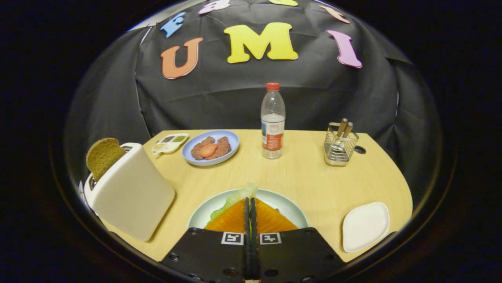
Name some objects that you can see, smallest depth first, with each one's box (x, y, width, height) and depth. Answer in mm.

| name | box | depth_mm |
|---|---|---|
| light green plate | [187, 188, 122, 40] | 180 |
| clear plastic bottle | [261, 83, 25, 76] | 296 |
| metal wire basket | [324, 122, 35, 44] | 302 |
| brown meat patty | [191, 136, 24, 24] | 396 |
| brown meat patty | [206, 136, 25, 24] | 418 |
| white divided dish | [152, 133, 36, 22] | 445 |
| blue plate | [182, 130, 58, 36] | 460 |

